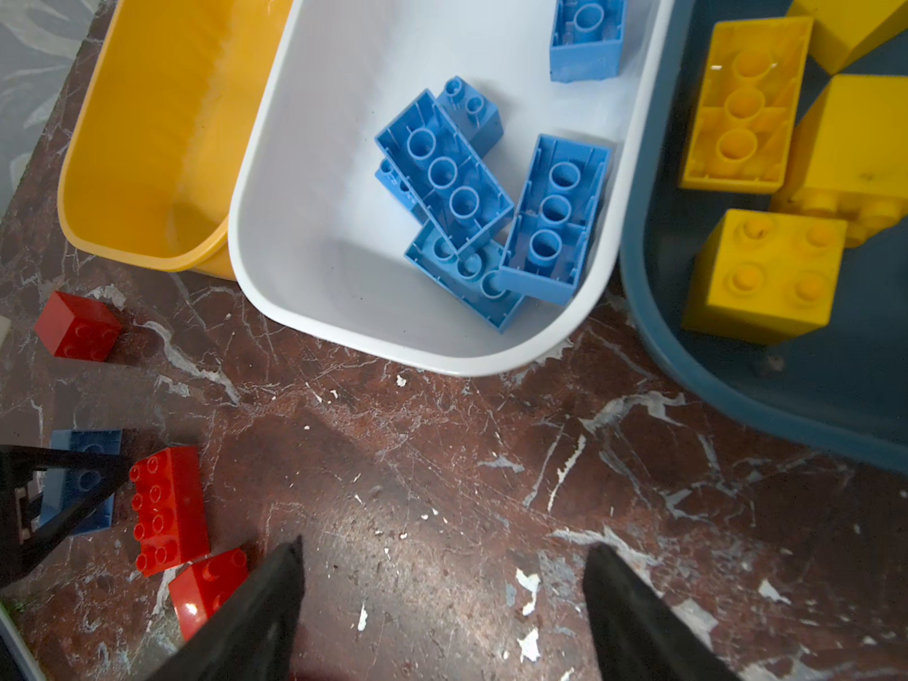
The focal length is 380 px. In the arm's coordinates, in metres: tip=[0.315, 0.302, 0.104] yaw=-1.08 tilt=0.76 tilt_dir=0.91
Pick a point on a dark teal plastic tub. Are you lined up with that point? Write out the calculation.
Dark teal plastic tub: at (878, 389)
Going straight down, the gripper lands at: (507, 500)
Gap right in the picture: about 0.136 m
Gap up in the picture: about 0.043 m
Picture right, in the arm's axes = (cos(yaw), sin(yaw)) = (cos(-1.08), sin(-1.08)) = (0.471, -0.882)
Picture up, in the arm's axes = (-sin(yaw), cos(yaw)) = (0.882, 0.471)
Move = gap right * picture right + gap up * picture up = 0.136 * (0.471, -0.882) + 0.043 * (0.882, 0.471) = (0.102, -0.100) m
Target = tip + move = (0.315, 0.302) + (0.102, -0.100) = (0.417, 0.202) m
Distance to move = sqrt(0.102^2 + (-0.100)^2) = 0.143 m
Lined up (within 0.02 m)? 0.143 >= 0.02, so no
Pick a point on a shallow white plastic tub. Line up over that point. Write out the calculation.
Shallow white plastic tub: at (322, 232)
Going straight down, the gripper lands at: (507, 500)
Gap right in the picture: about -0.094 m
Gap up in the picture: about 0.133 m
Picture right, in the arm's axes = (cos(yaw), sin(yaw)) = (cos(-1.08), sin(-1.08)) = (0.471, -0.882)
Picture up, in the arm's axes = (-sin(yaw), cos(yaw)) = (0.882, 0.471)
Move = gap right * picture right + gap up * picture up = -0.094 * (0.471, -0.882) + 0.133 * (0.882, 0.471) = (0.073, 0.146) m
Target = tip + move = (0.315, 0.302) + (0.073, 0.146) = (0.388, 0.448) m
Distance to move = sqrt(0.073^2 + 0.146^2) = 0.163 m
Lined up before the move (within 0.02 m)? 0.163 >= 0.02, so no
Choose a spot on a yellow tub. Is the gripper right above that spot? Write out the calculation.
Yellow tub: at (166, 119)
Going straight down, the gripper lands at: (507, 500)
Gap right in the picture: about -0.228 m
Gap up in the picture: about 0.237 m
Picture right, in the arm's axes = (cos(yaw), sin(yaw)) = (cos(-1.08), sin(-1.08)) = (0.471, -0.882)
Picture up, in the arm's axes = (-sin(yaw), cos(yaw)) = (0.882, 0.471)
Move = gap right * picture right + gap up * picture up = -0.228 * (0.471, -0.882) + 0.237 * (0.882, 0.471) = (0.102, 0.313) m
Target = tip + move = (0.315, 0.302) + (0.102, 0.313) = (0.417, 0.615) m
Distance to move = sqrt(0.102^2 + 0.313^2) = 0.329 m
Lined up (within 0.02 m)? 0.329 >= 0.02, so no
